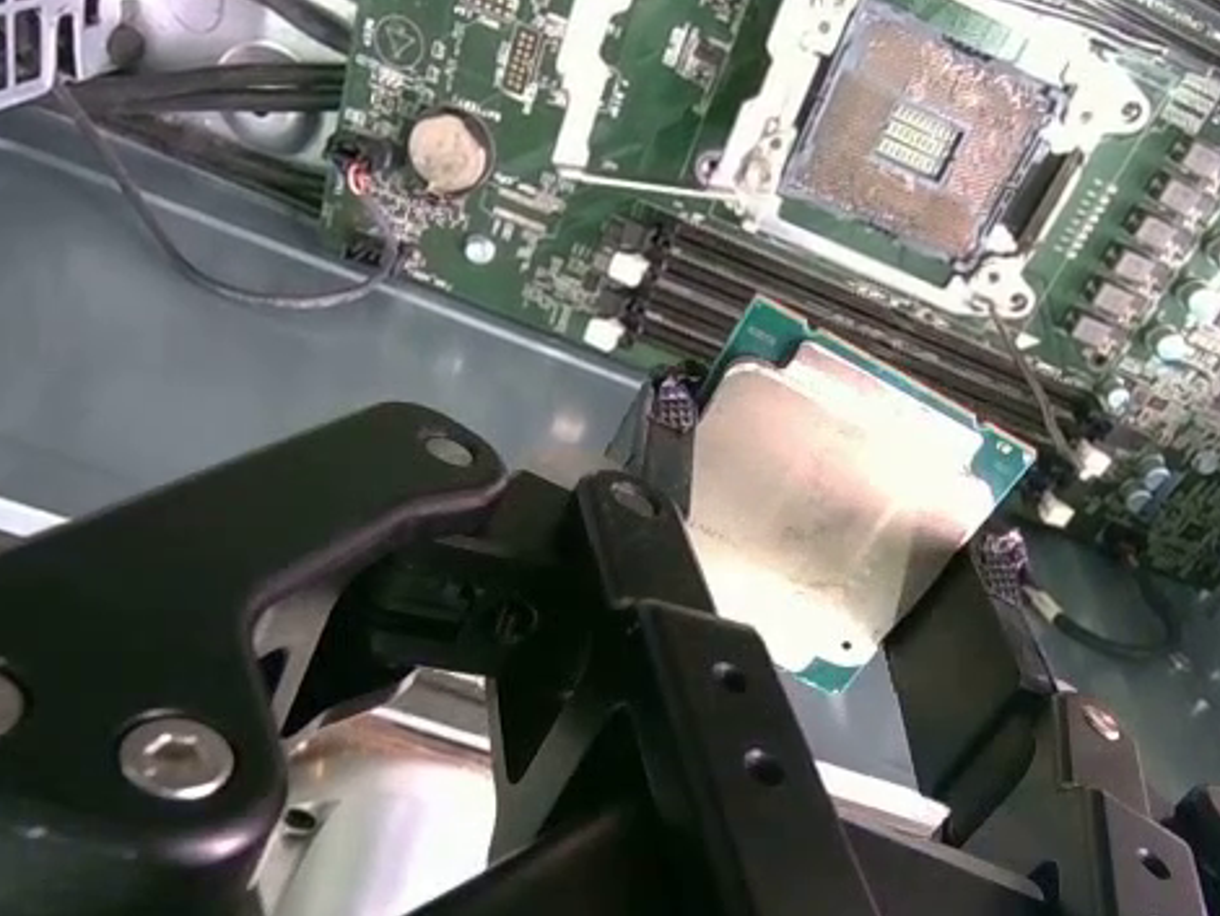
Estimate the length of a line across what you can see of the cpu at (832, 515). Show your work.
Physical span ≈ 4.2 cm
Opposite edges: (696, 438), (937, 575)
Span in the image = √((937 − 696)² + (575 − 438)²) = 277 px
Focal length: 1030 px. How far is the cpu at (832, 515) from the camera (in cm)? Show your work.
Distance = focal length × physical span / span in the image = 1030 × 4.2 / 277 = 15.6 cm
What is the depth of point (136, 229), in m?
0.263
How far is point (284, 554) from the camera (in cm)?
8.3
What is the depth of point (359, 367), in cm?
25.7
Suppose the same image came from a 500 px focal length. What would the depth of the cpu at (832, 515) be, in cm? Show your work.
Distance = focal length × physical span / span in the image = 500 × 4.2 / 277 = 7.6 cm
